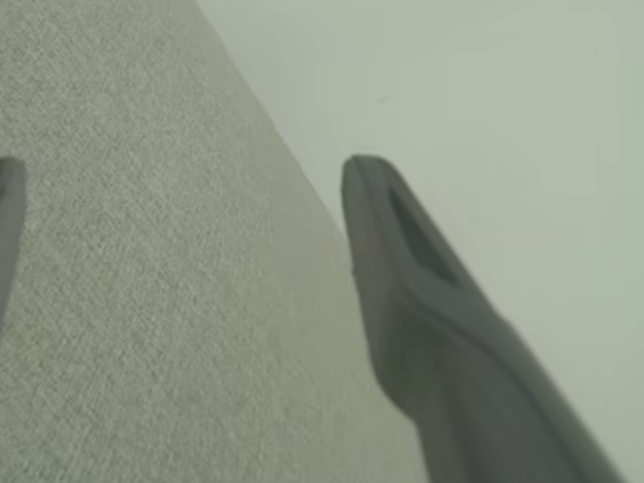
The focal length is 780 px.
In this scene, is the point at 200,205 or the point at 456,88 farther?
the point at 456,88

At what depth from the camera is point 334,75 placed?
648 millimetres

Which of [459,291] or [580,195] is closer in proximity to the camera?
[459,291]

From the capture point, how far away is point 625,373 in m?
0.83

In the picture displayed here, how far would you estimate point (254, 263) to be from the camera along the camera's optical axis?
34.7 cm

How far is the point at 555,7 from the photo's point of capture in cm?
61.7

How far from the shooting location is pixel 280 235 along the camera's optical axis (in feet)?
1.28

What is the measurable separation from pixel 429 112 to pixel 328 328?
1.027 ft

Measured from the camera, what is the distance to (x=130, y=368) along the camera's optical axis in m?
0.24

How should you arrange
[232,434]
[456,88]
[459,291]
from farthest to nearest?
[456,88], [232,434], [459,291]

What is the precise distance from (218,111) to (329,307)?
0.12 m

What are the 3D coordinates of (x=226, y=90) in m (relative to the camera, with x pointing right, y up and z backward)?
(-0.049, 0.080, -0.401)

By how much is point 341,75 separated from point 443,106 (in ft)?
0.29

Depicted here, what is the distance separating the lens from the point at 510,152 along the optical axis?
0.69 metres

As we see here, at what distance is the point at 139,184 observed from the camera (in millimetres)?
277

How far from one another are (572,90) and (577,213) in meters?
0.12

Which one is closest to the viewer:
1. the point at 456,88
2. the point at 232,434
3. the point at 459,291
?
the point at 459,291

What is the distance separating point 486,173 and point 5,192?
63.7 cm

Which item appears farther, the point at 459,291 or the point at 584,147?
the point at 584,147

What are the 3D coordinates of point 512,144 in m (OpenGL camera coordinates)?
(0.158, 0.083, -0.685)

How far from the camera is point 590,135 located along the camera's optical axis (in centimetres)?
68.0

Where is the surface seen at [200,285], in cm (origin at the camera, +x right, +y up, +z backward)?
(-4.6, -1.7, -29.6)

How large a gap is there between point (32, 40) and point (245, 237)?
13.7cm
